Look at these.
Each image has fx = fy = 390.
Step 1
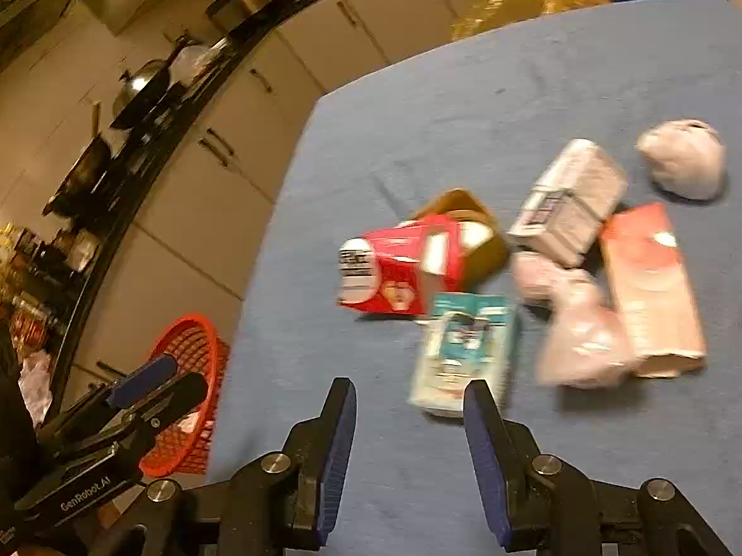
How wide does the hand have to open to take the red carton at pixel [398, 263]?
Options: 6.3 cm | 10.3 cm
6.3 cm
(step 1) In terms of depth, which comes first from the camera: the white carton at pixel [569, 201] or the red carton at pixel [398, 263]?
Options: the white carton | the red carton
the white carton
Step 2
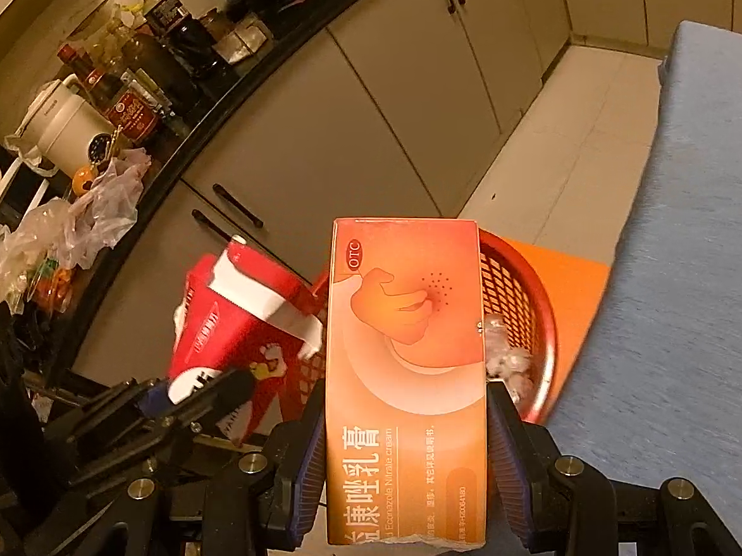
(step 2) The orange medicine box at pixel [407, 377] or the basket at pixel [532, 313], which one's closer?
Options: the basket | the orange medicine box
the orange medicine box
